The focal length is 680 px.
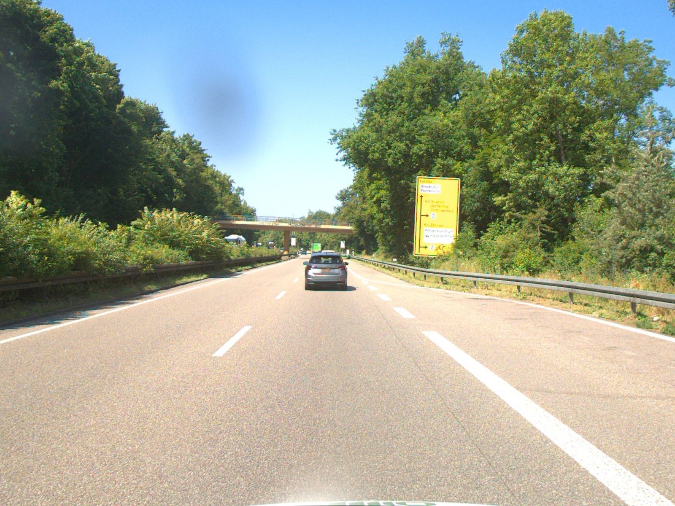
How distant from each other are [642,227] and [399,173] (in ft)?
110

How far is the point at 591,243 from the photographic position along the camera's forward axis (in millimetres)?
23793

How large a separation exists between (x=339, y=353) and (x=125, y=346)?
3.36 metres

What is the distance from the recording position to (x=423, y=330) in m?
13.4

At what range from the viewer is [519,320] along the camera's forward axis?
626 inches

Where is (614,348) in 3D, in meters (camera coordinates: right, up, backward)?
(4.62, -1.51, -11.29)

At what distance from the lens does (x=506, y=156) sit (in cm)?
3863

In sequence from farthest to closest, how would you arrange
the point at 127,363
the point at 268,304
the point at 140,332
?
the point at 268,304
the point at 140,332
the point at 127,363

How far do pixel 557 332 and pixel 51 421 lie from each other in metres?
9.98

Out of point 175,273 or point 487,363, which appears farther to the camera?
point 175,273

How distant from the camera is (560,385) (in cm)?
808

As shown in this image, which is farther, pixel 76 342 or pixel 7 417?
pixel 76 342

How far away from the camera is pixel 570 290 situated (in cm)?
2037

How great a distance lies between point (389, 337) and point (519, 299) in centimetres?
1201

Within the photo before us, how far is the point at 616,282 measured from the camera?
18.8m

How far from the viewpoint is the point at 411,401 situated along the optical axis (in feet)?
23.2

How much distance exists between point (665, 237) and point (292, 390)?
16.0 metres

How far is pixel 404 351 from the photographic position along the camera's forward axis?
10473 millimetres

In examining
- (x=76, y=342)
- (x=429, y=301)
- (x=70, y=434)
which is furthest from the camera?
(x=429, y=301)

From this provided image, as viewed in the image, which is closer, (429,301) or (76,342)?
(76,342)

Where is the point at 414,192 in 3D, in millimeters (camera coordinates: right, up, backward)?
(5658, 4276, -50124)

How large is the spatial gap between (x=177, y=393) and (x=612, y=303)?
1468cm

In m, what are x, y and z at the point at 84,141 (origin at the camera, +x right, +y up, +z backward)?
(-26.55, 11.19, -71.75)
